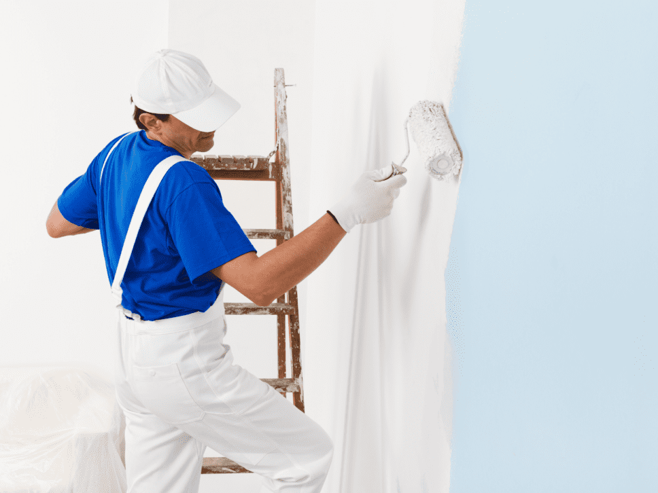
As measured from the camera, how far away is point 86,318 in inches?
127

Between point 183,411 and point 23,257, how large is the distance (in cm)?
235

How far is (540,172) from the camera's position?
673 mm

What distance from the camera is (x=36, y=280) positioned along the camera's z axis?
10.4 feet

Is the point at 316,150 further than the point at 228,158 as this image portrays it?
Yes

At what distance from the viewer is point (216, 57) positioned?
2.57 m

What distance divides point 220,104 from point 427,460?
85 centimetres

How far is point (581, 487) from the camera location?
1.94ft

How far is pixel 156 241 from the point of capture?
1.17m

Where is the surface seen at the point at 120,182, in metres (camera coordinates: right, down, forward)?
(-0.44, -0.14, 1.21)

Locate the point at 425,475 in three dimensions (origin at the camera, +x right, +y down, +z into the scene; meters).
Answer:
(0.18, 0.43, 1.07)

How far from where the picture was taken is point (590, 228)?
0.57m

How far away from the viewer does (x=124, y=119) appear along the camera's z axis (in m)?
3.14

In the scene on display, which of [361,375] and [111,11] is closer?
[361,375]

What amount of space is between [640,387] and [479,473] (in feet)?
1.28

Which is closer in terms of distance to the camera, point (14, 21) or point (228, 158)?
point (228, 158)

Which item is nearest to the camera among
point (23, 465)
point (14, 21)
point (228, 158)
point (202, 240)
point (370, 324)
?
point (202, 240)

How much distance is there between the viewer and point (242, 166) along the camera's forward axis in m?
1.85

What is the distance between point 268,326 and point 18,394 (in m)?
1.29

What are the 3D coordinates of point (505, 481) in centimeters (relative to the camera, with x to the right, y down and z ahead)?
(24, 32, 76)

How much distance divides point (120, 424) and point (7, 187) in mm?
1456

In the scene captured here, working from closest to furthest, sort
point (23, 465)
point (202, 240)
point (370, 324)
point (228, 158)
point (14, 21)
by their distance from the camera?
point (202, 240)
point (370, 324)
point (228, 158)
point (23, 465)
point (14, 21)

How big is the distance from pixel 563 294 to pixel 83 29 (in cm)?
316
